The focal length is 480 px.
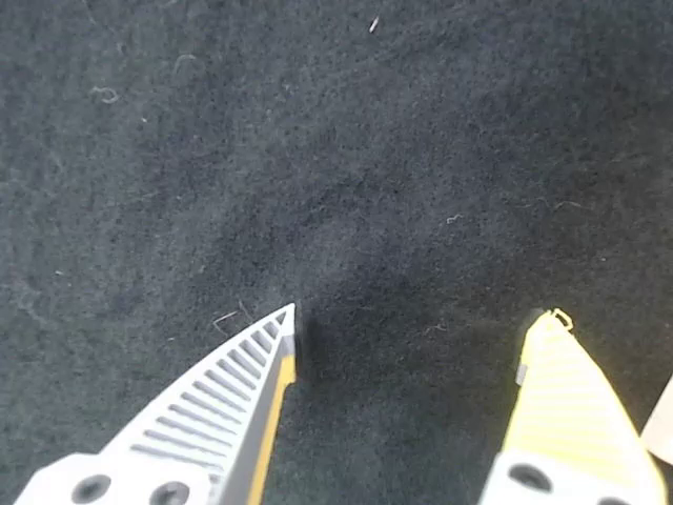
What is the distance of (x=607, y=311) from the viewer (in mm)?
127

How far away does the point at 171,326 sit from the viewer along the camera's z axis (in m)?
0.126

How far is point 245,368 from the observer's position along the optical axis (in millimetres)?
104

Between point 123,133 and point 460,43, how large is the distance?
0.087 meters

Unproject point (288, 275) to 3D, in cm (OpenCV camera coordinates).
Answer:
(-1.0, 0.7, 12.5)

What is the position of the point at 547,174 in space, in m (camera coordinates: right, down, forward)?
(0.057, -0.019, 0.123)

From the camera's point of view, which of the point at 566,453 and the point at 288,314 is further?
the point at 288,314

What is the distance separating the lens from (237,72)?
12.0cm

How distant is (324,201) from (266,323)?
0.034 m

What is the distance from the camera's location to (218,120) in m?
0.121

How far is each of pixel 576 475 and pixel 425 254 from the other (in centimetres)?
6.5

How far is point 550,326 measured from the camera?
0.369 feet

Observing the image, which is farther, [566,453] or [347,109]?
[347,109]

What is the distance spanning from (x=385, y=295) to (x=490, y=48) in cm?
6.7

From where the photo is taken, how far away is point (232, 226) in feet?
0.406

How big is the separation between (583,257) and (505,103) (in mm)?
45

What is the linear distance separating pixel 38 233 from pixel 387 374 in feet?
0.322

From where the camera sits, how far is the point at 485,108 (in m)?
0.121

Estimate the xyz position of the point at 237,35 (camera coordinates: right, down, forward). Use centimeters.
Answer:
(-2.2, -5.2, 11.9)

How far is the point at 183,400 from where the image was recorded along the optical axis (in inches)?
3.60
